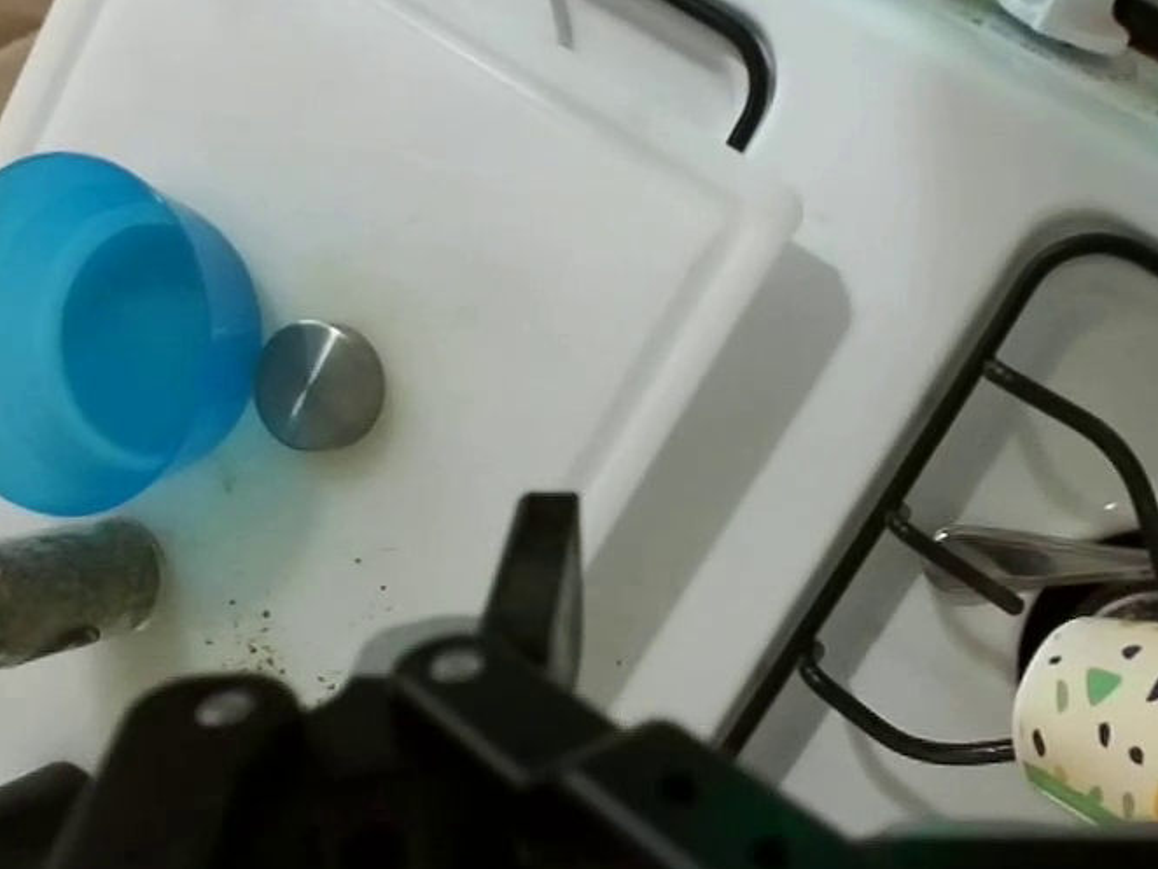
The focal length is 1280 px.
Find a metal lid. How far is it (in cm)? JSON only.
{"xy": [320, 385], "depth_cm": 43.7}
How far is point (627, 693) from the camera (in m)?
0.465
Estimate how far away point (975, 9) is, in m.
0.461
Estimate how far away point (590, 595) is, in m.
0.462
